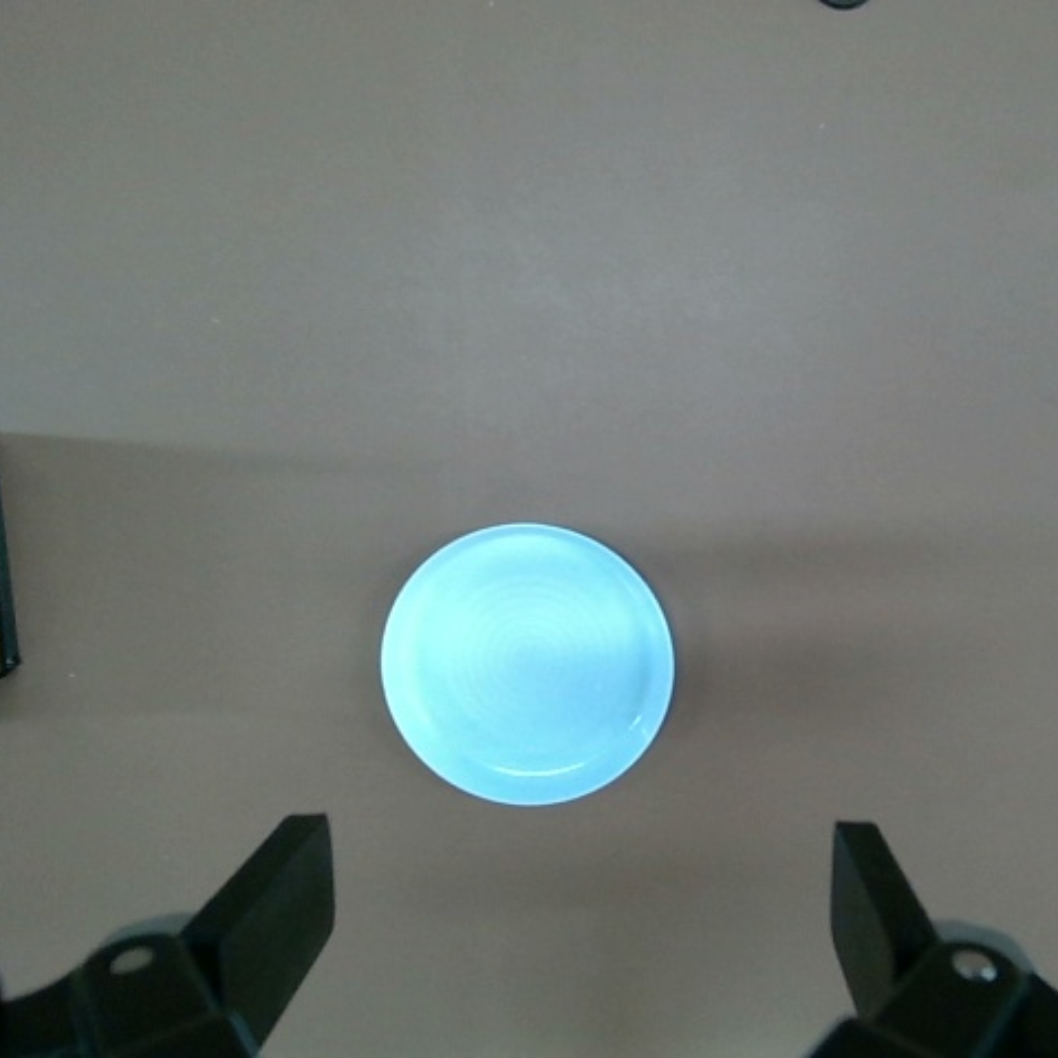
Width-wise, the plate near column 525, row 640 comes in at one hundred eighty-seven millimetres.
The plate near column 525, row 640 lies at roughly five hundred fifty-eight millimetres from the camera.
